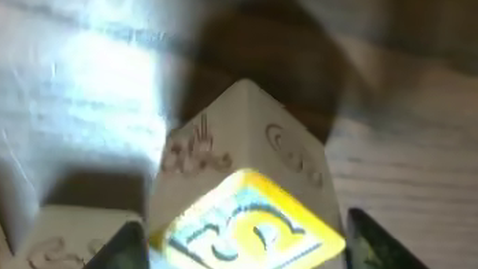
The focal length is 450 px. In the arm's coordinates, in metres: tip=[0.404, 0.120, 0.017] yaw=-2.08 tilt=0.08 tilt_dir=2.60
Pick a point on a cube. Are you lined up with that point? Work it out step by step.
Cube: at (240, 166)
Where the gripper would land: (231, 252)
Offset right in the image ≈ 0.001 m
Offset up in the image ≈ 0.025 m
Image right, in the arm's axes = (cos(yaw), sin(yaw)) = (cos(-2.08), sin(-2.08)) = (-0.487, -0.873)
Image up, in the arm's axes = (-sin(yaw), cos(yaw)) = (0.873, -0.487)
Move = offset right × image right + offset up × image up = 0.001 × (-0.487, -0.873) + 0.025 × (0.873, -0.487) = (0.021, -0.013) m
Goal = tip + move = (0.404, 0.120) + (0.021, -0.013) = (0.425, 0.107) m
Distance to move = √(0.021² + (-0.013)²) = 0.025 m
Lined up (within 0.02 m)? 0.025 ≥ 0.02, so no
